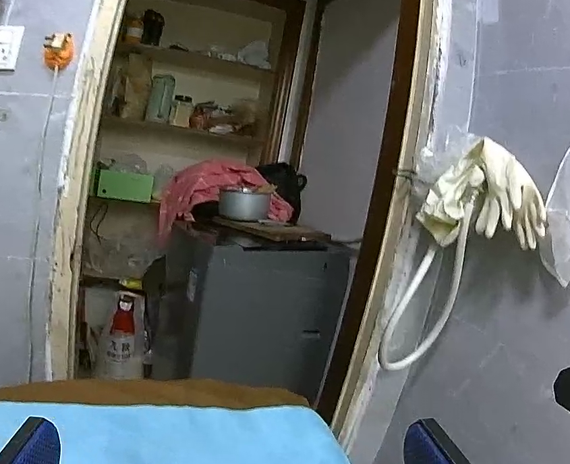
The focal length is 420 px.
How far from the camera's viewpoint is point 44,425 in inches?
3.36

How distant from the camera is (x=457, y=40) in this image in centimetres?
91.4

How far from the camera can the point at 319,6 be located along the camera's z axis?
1952 mm

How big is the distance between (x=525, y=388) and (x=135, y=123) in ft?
6.126

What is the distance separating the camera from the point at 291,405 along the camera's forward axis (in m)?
0.549

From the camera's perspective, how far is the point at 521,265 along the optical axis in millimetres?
756

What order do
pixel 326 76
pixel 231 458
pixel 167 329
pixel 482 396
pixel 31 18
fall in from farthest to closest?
pixel 326 76
pixel 167 329
pixel 482 396
pixel 31 18
pixel 231 458

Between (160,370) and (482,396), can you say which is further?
(160,370)

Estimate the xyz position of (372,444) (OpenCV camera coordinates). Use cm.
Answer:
(25.9, 57.6, 102.8)

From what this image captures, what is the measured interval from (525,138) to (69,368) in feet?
3.582

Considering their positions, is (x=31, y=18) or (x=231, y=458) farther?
(x=31, y=18)

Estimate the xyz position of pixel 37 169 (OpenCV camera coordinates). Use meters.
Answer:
(-0.432, -0.127, 0.642)

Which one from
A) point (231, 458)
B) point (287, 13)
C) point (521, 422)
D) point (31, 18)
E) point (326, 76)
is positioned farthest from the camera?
point (287, 13)

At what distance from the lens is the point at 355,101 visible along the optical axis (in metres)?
1.553

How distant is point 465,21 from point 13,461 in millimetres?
1177

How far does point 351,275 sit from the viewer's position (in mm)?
1399

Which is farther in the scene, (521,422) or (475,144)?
(475,144)

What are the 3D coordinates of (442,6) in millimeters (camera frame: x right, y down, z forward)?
(412, -586, 895)

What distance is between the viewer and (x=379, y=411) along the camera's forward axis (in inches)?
39.70

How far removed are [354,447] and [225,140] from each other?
5.310 ft

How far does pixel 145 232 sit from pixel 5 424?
5.612 feet

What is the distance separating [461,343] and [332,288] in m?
0.563

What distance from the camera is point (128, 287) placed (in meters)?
1.871
